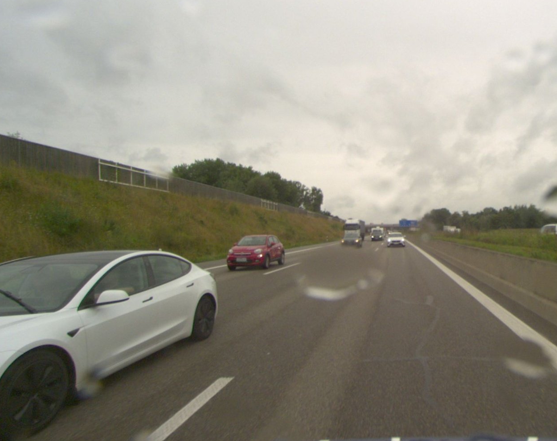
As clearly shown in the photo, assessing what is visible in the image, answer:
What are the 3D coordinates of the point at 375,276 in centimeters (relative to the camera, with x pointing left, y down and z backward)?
(-367, 206, -1465)

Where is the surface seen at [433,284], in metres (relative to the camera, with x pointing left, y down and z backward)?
(-4.62, 1.91, -11.30)

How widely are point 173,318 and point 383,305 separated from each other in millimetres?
4700

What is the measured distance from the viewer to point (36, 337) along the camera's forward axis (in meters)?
4.28

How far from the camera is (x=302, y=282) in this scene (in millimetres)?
14179

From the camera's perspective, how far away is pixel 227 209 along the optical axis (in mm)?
57023

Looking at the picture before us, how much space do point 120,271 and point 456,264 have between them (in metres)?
13.7

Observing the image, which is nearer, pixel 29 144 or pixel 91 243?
pixel 91 243

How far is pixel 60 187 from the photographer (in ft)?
106

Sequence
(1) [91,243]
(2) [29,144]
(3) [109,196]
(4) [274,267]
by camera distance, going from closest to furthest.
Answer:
(4) [274,267], (1) [91,243], (2) [29,144], (3) [109,196]

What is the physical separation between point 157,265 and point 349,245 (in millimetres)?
35723

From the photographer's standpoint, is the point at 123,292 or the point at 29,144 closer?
the point at 123,292

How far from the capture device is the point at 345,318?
7.88 m

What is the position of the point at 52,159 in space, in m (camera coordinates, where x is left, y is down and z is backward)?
(15.35, -4.36, -35.82)

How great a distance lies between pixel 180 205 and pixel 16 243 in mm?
23602

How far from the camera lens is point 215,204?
179 feet

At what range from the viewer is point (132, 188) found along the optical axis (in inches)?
1614

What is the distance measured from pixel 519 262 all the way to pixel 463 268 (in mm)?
6484

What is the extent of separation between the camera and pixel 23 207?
2740 cm

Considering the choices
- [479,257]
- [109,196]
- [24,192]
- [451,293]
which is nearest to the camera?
[451,293]

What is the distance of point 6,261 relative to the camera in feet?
68.7

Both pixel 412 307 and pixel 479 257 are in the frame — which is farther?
pixel 479 257

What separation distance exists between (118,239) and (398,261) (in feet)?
57.9
